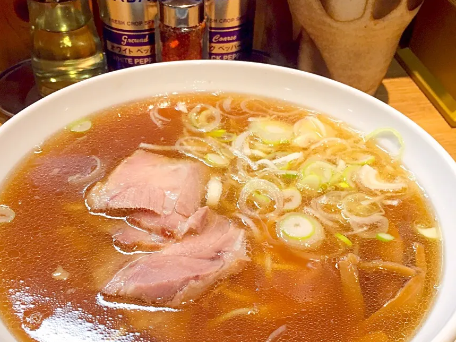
For the chopped green onion seen at (300,231), the width is 0.015 m.
The longest side of the chopped green onion seen at (300,231) is approximately 0.021 m.
At full length, the sliced chashu pork seen at (184,265) measures close to 0.057 m.
The camera is separated from the sliced chashu pork seen at (184,265) by 0.280 m.
